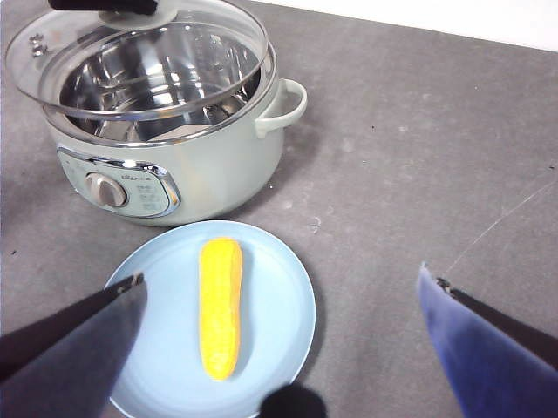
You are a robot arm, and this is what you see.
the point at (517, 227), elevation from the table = 0 cm
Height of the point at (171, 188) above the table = 9 cm
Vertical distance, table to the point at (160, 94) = 6 cm
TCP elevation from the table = 24 cm
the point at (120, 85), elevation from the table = 9 cm
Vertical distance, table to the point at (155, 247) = 2 cm
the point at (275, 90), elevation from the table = 12 cm
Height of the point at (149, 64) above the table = 10 cm
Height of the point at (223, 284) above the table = 4 cm
